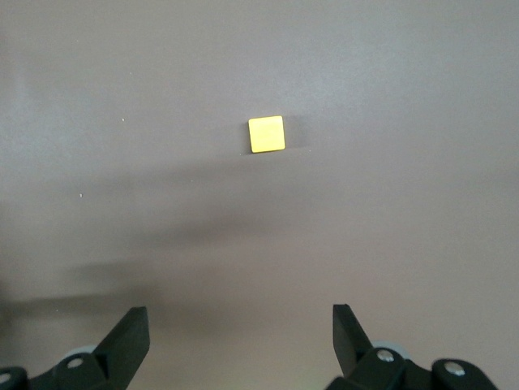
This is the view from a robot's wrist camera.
TCP line-up move for the yellow block (cm; use signs: + is left and up): (-2.4, 11.6)
forward reach from fingertips to the yellow block (cm): 32.5
